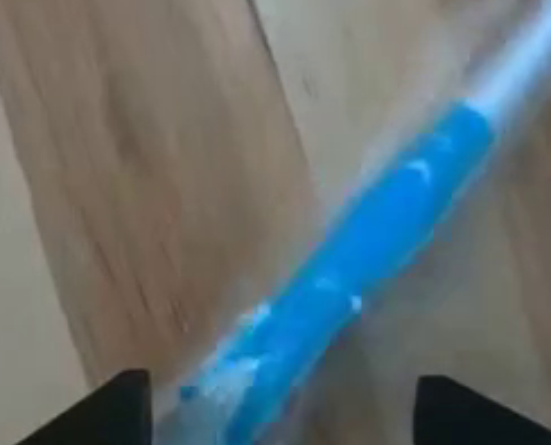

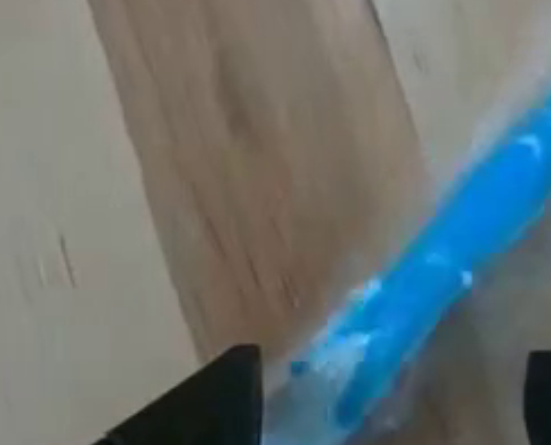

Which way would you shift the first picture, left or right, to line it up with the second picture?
Right

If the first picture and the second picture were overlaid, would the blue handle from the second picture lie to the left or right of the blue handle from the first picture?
Right

